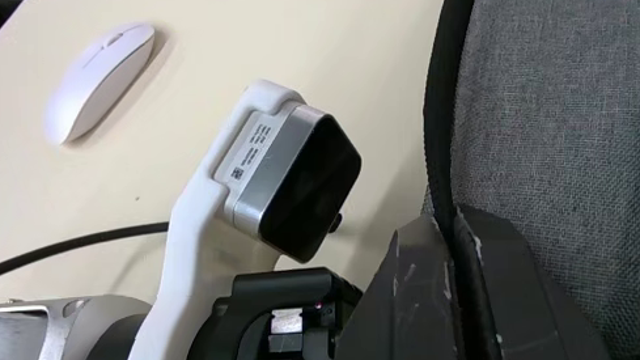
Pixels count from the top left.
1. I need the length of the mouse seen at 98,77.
0.113 meters
